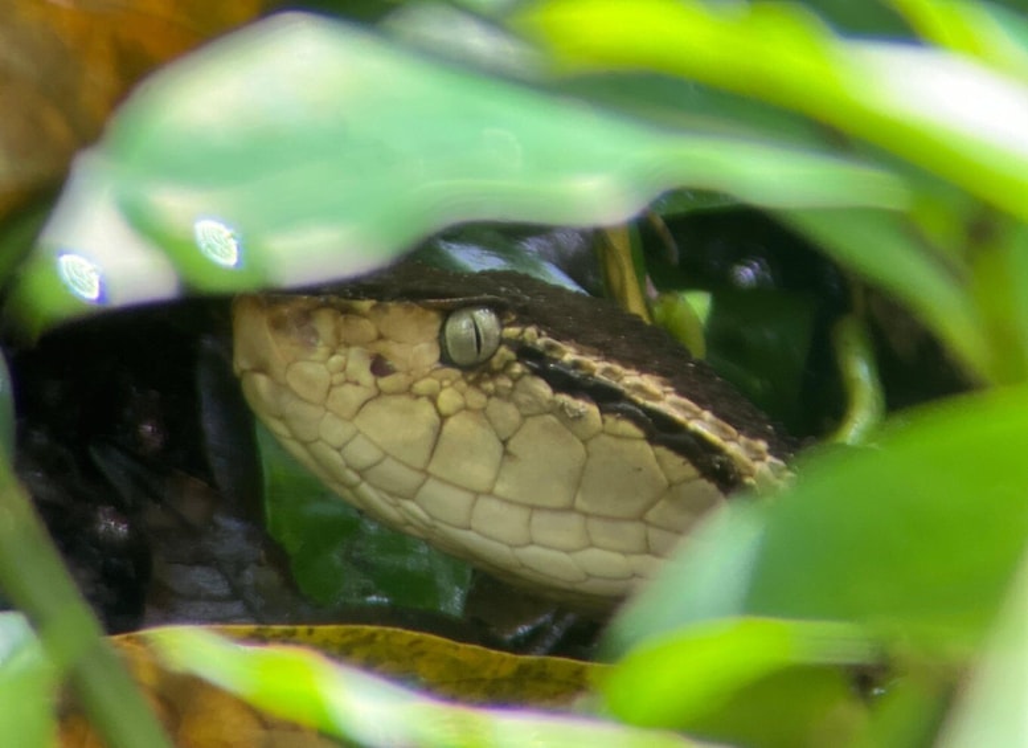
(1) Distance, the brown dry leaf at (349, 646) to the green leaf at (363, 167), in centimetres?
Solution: 6.7 centimetres
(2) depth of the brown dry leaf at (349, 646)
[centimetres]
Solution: 17.8 centimetres
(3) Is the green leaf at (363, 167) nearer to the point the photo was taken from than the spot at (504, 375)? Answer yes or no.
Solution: yes
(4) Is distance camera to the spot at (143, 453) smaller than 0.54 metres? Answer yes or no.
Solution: yes
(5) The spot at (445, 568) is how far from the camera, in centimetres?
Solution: 22.3 centimetres
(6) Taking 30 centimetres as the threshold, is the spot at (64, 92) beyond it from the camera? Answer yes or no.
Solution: no
